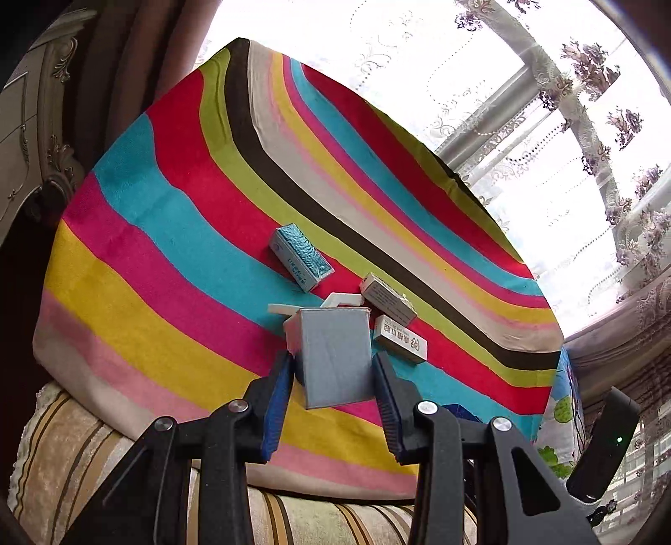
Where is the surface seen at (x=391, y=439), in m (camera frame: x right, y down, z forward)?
(0.020, 0.049, 0.073)

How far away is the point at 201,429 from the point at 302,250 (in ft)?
0.676

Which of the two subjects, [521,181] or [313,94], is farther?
[521,181]

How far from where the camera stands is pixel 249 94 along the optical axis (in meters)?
0.246

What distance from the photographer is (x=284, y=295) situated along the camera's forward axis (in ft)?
0.822

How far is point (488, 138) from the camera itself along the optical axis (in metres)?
0.461

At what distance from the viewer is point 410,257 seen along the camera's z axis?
0.444m

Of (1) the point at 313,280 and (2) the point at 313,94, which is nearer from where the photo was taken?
(1) the point at 313,280

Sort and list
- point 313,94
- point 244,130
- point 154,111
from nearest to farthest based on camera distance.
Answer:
point 154,111
point 244,130
point 313,94

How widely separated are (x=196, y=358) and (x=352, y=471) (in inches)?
6.45

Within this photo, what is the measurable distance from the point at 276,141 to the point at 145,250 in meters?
0.256

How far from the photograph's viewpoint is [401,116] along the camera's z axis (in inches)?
18.71

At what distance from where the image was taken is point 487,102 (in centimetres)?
41.1

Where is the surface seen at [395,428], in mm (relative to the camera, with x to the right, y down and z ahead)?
(21, 44, 72)

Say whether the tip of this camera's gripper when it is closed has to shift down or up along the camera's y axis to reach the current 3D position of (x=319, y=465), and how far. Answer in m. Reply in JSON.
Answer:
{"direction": "down", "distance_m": 0.110}

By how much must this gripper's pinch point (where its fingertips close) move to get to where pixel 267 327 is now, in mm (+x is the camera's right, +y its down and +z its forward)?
(-55, -1, 92)

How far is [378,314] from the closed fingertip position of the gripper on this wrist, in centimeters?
18.2

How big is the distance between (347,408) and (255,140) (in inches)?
13.30

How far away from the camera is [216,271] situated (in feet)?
0.715

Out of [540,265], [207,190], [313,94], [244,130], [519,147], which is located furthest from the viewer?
[540,265]

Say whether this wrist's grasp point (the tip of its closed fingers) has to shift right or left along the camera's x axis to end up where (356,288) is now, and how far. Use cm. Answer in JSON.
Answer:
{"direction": "right", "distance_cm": 3.2}

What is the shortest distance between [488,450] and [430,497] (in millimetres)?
31

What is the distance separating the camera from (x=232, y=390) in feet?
0.580

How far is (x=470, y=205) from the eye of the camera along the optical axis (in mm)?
564

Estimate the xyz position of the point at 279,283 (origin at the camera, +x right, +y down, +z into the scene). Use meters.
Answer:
(-0.051, -0.006, 0.255)

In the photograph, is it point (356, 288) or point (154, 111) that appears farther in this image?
point (356, 288)

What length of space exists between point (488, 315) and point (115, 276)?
65.1 centimetres
